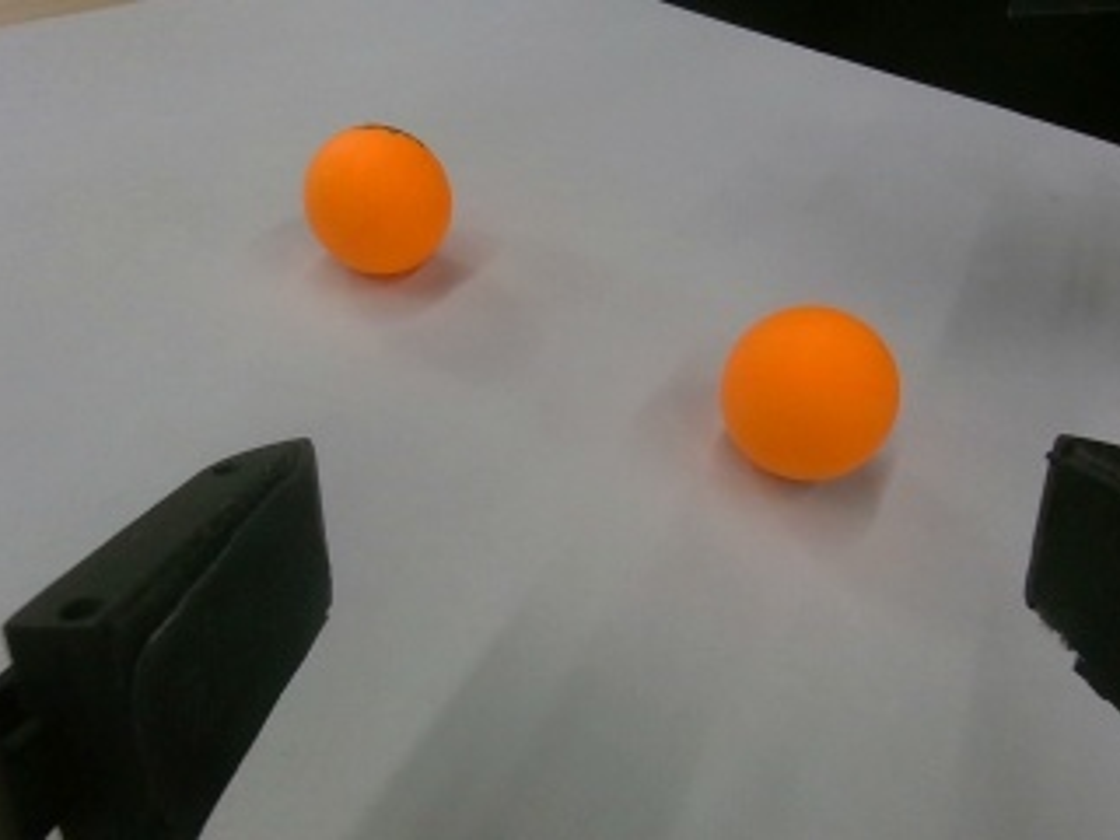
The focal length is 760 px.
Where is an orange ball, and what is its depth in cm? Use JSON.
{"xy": [813, 369], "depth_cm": 15.9}
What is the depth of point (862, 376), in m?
0.159
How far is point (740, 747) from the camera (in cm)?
13.7
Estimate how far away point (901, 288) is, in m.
0.253
